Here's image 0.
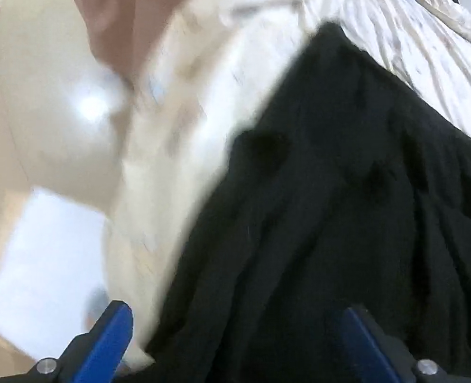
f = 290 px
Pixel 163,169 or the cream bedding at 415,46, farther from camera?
The cream bedding at 415,46 is the farther one.
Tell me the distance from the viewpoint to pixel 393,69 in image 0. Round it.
Looks like 48 cm.
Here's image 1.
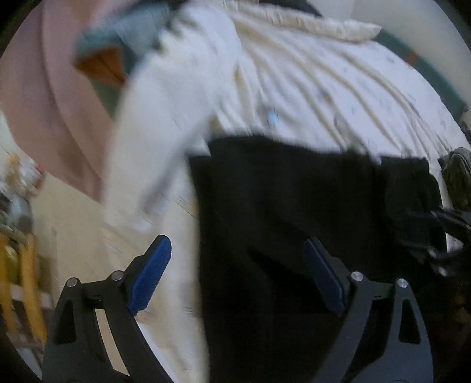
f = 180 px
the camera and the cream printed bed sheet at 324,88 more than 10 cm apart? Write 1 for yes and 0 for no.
1
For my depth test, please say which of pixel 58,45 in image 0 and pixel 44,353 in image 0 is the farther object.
Pixel 58,45 in image 0, by depth.
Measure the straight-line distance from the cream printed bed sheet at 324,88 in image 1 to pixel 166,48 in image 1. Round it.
33 cm
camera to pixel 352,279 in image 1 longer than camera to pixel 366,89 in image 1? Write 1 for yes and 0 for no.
0
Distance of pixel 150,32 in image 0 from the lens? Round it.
Depth: 63 cm.
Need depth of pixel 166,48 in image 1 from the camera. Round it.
It's about 19 cm away.
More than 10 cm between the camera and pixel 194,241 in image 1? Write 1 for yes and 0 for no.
1
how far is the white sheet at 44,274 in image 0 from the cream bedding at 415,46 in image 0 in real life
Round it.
Somewhere around 101 cm.
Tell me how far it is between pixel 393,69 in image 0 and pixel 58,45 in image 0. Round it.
Roughly 115 cm in a straight line.
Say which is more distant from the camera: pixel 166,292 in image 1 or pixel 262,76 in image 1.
Pixel 262,76 in image 1, I'd say.
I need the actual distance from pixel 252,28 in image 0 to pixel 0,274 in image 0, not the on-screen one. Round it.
69 cm
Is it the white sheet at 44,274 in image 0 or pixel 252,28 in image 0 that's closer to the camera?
The nearer one is pixel 252,28 in image 0.
